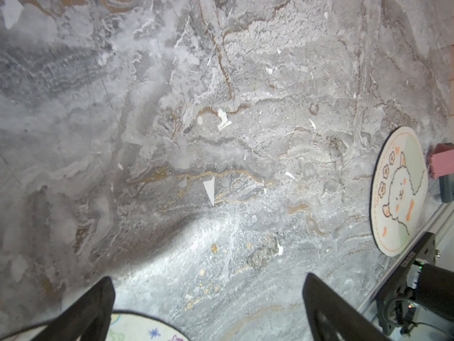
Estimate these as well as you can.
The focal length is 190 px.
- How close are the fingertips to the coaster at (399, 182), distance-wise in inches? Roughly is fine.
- 13 in
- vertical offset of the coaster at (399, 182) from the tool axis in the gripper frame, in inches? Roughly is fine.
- down: 2 in
